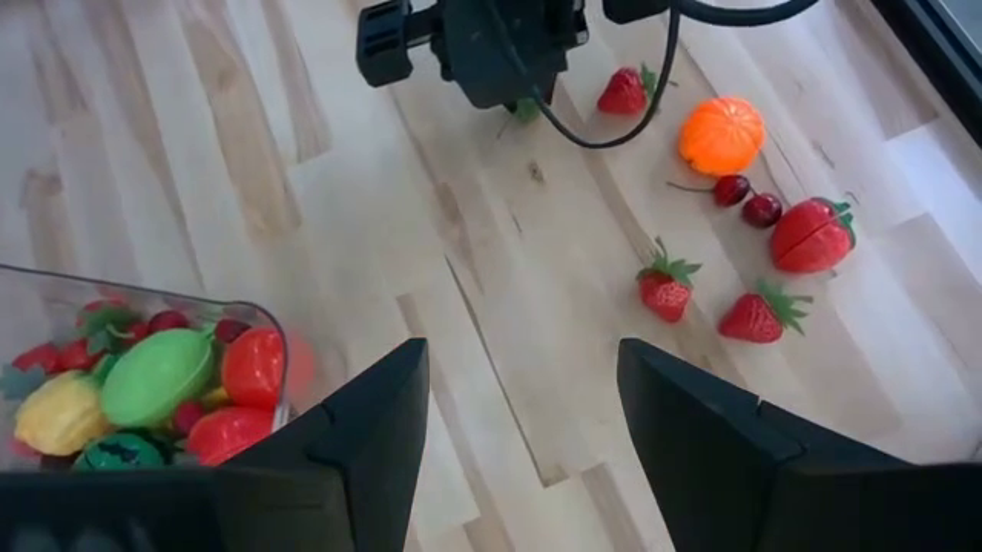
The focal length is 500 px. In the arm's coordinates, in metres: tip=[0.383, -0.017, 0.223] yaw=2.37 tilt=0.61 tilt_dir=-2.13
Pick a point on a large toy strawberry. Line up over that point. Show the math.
Large toy strawberry: at (813, 238)
Where the gripper would land: (553, 380)
Error right in the image ≈ 0.159 m
Error up in the image ≈ 0.083 m
Image right, in the arm's axes = (cos(yaw), sin(yaw)) = (cos(2.37), sin(2.37)) = (-0.717, 0.697)
Image up, in the arm's axes = (-sin(yaw), cos(yaw)) = (-0.697, -0.717)
Move = error right × image right + error up × image up = 0.159 × (-0.717, 0.697) + 0.083 × (-0.697, -0.717) = (-0.172, 0.051) m
New position = tip + move = (0.383, -0.017) + (-0.172, 0.051) = (0.211, 0.034) m
Distance to move = √((-0.172)² + 0.051²) = 0.179 m
Lined up before the move (within 0.02 m)? 0.179 ≥ 0.02, so no
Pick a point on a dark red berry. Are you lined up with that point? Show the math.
Dark red berry: at (731, 189)
Where the gripper would land: (553, 380)
Error right in the image ≈ 0.121 m
Error up in the image ≈ 0.125 m
Image right, in the arm's axes = (cos(yaw), sin(yaw)) = (cos(2.37), sin(2.37)) = (-0.717, 0.697)
Image up, in the arm's axes = (-sin(yaw), cos(yaw)) = (-0.697, -0.717)
Move = error right × image right + error up × image up = 0.121 × (-0.717, 0.697) + 0.125 × (-0.697, -0.717) = (-0.174, -0.005) m
New position = tip + move = (0.383, -0.017) + (-0.174, -0.005) = (0.209, -0.022) m
Distance to move = √((-0.174)² + (-0.005)²) = 0.174 m
Lined up (within 0.02 m)? 0.174 ≥ 0.02, so no
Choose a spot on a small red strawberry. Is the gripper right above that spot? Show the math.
Small red strawberry: at (629, 91)
Where the gripper would land: (553, 380)
Error right in the image ≈ 0.057 m
Error up in the image ≈ 0.192 m
Image right, in the arm's axes = (cos(yaw), sin(yaw)) = (cos(2.37), sin(2.37)) = (-0.717, 0.697)
Image up, in the arm's axes = (-sin(yaw), cos(yaw)) = (-0.697, -0.717)
Move = error right × image right + error up × image up = 0.057 × (-0.717, 0.697) + 0.192 × (-0.697, -0.717) = (-0.175, -0.098) m
New position = tip + move = (0.383, -0.017) + (-0.175, -0.098) = (0.208, -0.115) m
Distance to move = √((-0.175)² + (-0.098)²) = 0.201 m
Lined up (within 0.02 m)? 0.201 ≥ 0.02, so no
